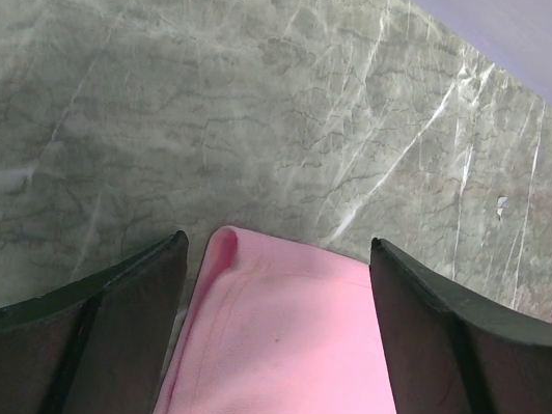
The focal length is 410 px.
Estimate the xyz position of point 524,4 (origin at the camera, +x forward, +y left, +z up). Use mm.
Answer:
(201, -129, 105)

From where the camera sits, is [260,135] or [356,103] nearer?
[260,135]

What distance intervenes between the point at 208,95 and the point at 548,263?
14.03 inches

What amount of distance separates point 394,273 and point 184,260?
0.079 metres

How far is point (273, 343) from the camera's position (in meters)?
0.190

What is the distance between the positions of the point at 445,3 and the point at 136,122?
175 millimetres

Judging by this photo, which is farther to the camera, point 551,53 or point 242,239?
point 551,53

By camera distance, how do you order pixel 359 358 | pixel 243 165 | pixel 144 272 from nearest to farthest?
pixel 144 272
pixel 243 165
pixel 359 358

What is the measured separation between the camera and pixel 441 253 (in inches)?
10.12

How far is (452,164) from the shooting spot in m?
0.248

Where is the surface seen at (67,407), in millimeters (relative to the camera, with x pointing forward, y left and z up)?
(77, 39, -37)

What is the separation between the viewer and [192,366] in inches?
6.58

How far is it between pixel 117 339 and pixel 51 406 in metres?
0.025

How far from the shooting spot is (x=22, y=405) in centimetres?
6.6

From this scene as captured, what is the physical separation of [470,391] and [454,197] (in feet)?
0.690

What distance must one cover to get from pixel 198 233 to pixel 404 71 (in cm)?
13.7

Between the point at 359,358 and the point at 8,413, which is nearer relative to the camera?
the point at 8,413

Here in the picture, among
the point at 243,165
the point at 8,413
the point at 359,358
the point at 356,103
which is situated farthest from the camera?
the point at 359,358

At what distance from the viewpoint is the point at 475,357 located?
0.063 meters

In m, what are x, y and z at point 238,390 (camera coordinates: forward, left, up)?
(0.182, 0.017, -0.082)

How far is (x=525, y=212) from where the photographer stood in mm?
317

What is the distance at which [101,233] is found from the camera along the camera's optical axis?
139mm

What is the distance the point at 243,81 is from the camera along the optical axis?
15.8 centimetres
